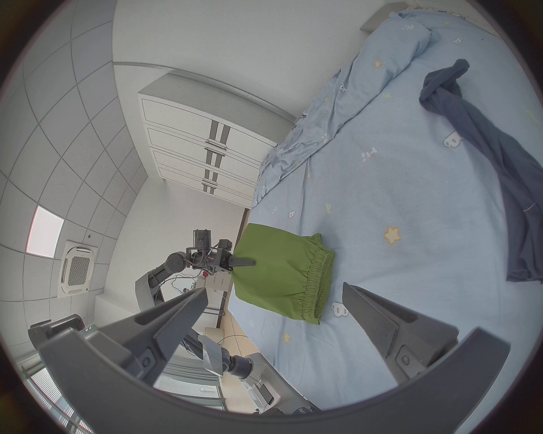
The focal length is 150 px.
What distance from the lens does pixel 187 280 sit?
296.9 centimetres

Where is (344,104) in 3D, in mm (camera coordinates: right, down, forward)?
(286, -435, 442)

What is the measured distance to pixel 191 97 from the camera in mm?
1043

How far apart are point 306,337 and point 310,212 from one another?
404mm

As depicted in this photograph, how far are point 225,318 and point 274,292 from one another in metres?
3.47

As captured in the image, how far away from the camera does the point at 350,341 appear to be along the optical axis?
0.726ft

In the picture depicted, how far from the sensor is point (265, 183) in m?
1.08

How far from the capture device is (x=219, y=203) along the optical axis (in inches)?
141.32

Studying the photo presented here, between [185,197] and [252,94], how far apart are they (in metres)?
2.91

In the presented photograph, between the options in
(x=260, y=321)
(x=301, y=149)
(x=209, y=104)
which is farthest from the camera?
(x=209, y=104)

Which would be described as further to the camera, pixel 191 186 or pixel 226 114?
pixel 191 186

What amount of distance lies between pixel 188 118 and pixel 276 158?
100.1 cm

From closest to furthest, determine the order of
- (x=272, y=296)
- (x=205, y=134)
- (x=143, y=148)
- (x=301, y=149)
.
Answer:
(x=272, y=296)
(x=301, y=149)
(x=205, y=134)
(x=143, y=148)

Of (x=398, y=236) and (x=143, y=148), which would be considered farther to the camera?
(x=143, y=148)

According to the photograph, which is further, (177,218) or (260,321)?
(177,218)

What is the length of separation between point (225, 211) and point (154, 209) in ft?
5.90

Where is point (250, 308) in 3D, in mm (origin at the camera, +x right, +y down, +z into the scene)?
(-111, 488, 708)

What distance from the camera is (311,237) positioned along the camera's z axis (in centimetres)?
41.3

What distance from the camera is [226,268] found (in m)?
0.38

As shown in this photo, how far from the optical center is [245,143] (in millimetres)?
1362

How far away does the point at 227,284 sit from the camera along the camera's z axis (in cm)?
306.7

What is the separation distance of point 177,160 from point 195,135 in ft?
2.09

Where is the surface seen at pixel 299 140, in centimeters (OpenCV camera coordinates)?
(14.7, -40.4, 70.3)
